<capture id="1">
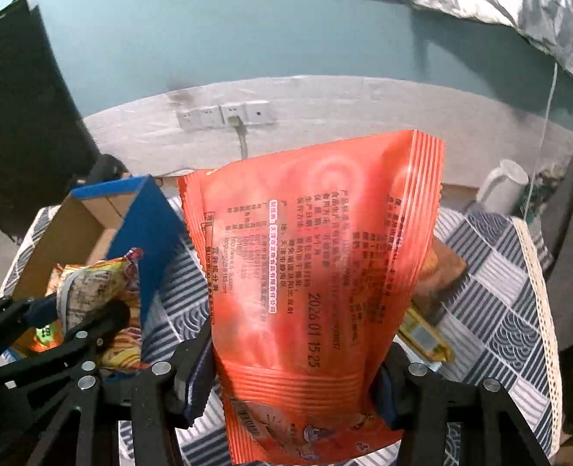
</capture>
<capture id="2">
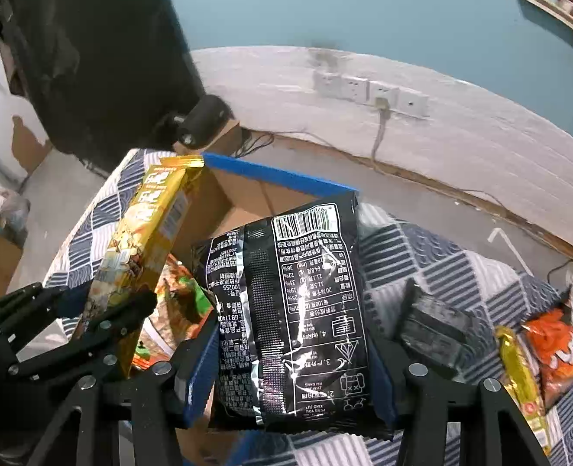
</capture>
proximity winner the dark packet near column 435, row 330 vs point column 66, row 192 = dark packet near column 435, row 330
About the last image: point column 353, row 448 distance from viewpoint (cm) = 21.6
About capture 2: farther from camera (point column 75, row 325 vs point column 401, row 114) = point column 401, row 114
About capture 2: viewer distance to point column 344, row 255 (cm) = 10.9
